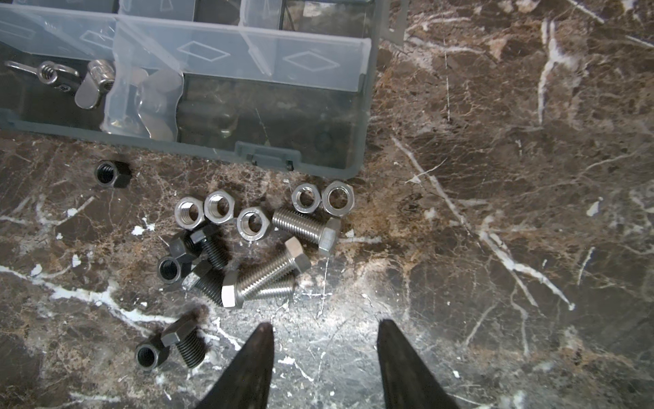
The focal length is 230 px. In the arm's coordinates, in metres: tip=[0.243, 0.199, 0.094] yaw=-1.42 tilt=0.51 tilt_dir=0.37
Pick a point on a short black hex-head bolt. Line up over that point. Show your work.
Short black hex-head bolt: pixel (180, 334)
Going straight down, the gripper lands at: (337, 275)
Gap right in the picture ≈ -0.115 m
Gap up in the picture ≈ -0.037 m
Picture right, in the arm's axes = (cos(yaw), sin(yaw)) = (cos(-1.42), sin(-1.42)) = (0.150, -0.989)
Picture up, in the arm's axes = (-sin(yaw), cos(yaw)) = (0.989, 0.150)
Move = gap right * picture right + gap up * picture up = -0.115 * (0.150, -0.989) + (-0.037) * (0.989, 0.150) = (-0.054, 0.108) m
New position = tip + move = (0.243, 0.199) + (-0.054, 0.108) = (0.189, 0.307) m
Distance to move = sqrt((-0.054)^2 + 0.108^2) = 0.121 m
Lined up already (within 0.02 m)? 0.121 >= 0.02, so no
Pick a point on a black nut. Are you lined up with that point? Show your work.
Black nut: pixel (112, 172)
Going straight down, the gripper lands at: (337, 275)
Gap right in the picture ≈ -0.185 m
Gap up in the picture ≈ 0.078 m
Picture right, in the arm's axes = (cos(yaw), sin(yaw)) = (cos(-1.42), sin(-1.42)) = (0.150, -0.989)
Picture up, in the arm's axes = (-sin(yaw), cos(yaw)) = (0.989, 0.150)
Move = gap right * picture right + gap up * picture up = -0.185 * (0.150, -0.989) + 0.078 * (0.989, 0.150) = (0.049, 0.195) m
New position = tip + move = (0.243, 0.199) + (0.049, 0.195) = (0.292, 0.394) m
Distance to move = sqrt(0.049^2 + 0.195^2) = 0.201 m
Lined up (within 0.02 m)? 0.201 >= 0.02, so no
